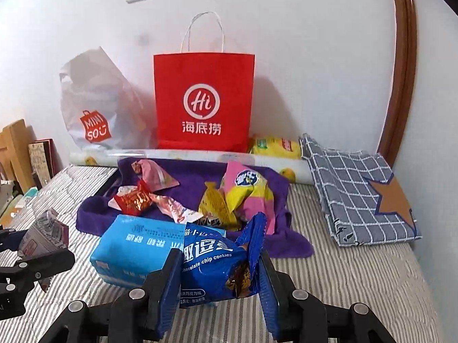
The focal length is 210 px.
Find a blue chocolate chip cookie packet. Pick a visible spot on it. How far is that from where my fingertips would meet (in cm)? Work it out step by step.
Where the fingertips would meet: at (220, 259), depth: about 12.9 cm
Blue chocolate chip cookie packet: at (219, 268), depth: about 10.4 cm
Ahead = object depth - fingertip depth = 10.4 - 12.9 = -2.5 cm
Right of the fingertips: about -0.1 cm
Down from the fingertips: about -0.2 cm
Distance = sqrt(ahead^2 + right^2 + down^2) = sqrt((-2.5)^2 + (-0.1)^2 + (-0.2)^2) = 2.5 cm
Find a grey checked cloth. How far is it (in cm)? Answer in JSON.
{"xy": [349, 202], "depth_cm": 35.9}
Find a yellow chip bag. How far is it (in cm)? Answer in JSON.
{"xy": [213, 207], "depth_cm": 29.1}
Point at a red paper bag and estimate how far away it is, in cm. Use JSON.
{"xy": [204, 91], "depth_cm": 41.4}
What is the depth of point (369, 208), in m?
0.353
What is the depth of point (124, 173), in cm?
41.7
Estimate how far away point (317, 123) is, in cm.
53.9
